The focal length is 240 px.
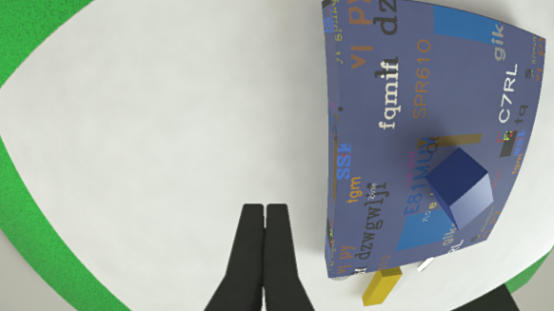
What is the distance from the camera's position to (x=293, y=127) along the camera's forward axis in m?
0.153

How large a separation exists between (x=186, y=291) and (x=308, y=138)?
9.74 inches

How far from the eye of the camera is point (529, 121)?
4.58 inches

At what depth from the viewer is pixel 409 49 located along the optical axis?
0.102 meters

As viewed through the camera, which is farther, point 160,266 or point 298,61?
point 160,266

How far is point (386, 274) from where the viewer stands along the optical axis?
0.217m

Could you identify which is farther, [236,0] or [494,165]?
[494,165]

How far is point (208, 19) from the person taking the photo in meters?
0.120

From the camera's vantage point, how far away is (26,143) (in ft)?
0.507

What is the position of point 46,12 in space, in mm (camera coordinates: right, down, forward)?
(-1259, -792, 700)

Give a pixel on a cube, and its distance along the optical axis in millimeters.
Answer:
(461, 187), 110 millimeters

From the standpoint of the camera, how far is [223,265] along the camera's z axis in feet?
0.729

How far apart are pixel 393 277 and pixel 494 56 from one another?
8.94 inches

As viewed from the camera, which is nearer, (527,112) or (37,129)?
(527,112)

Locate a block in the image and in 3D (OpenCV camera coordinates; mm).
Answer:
[381, 286], at (118, 147, 224)

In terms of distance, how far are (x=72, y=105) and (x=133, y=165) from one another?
75mm

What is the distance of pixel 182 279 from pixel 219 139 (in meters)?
0.190

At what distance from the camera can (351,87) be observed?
0.113 metres

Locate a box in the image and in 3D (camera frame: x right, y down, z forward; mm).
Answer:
(414, 120), at (78, -20, 120)

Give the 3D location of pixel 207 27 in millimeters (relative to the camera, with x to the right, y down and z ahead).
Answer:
(-40, -75, 122)
